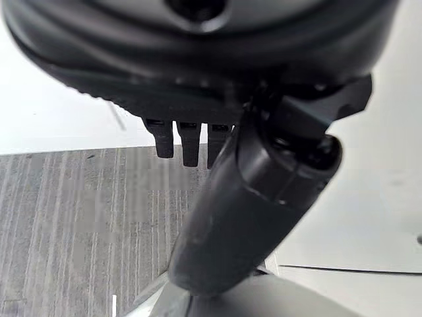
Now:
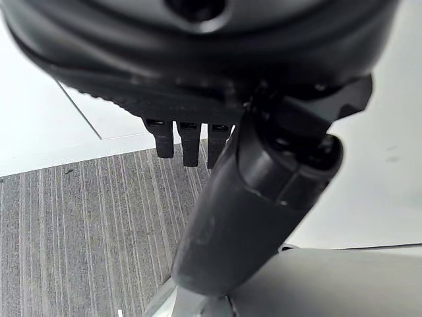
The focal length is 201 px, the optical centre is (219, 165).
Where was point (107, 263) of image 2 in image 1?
[110, 249]
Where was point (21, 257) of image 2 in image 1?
[33, 231]
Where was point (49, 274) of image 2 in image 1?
[56, 250]
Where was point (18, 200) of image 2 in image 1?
[41, 176]
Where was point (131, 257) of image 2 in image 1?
[133, 246]
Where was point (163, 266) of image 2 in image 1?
[162, 260]
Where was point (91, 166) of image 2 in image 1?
[111, 154]
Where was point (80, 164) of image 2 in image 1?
[102, 150]
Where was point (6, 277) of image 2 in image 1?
[18, 246]
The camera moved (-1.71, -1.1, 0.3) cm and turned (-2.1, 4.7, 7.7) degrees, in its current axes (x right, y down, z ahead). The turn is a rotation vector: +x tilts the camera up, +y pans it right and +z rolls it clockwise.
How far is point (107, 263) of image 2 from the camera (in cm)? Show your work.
In image 1: (110, 249)
Lens distortion: small
With the camera's turn undone = (110, 249) rotated by (2.1, -4.7, -7.7) degrees = (102, 259)
Disparity in x = 102 - 107 = -5 px, too small to triangulate
Depth by eye ~ 59.9 cm
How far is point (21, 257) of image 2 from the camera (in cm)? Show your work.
In image 1: (33, 231)
Lens distortion: small
With the camera's turn undone = (33, 231) rotated by (2.1, -4.7, -7.7) degrees = (14, 255)
Disparity in x = 14 - 21 = -7 px, too small to triangulate
Depth by eye ~ 58.7 cm
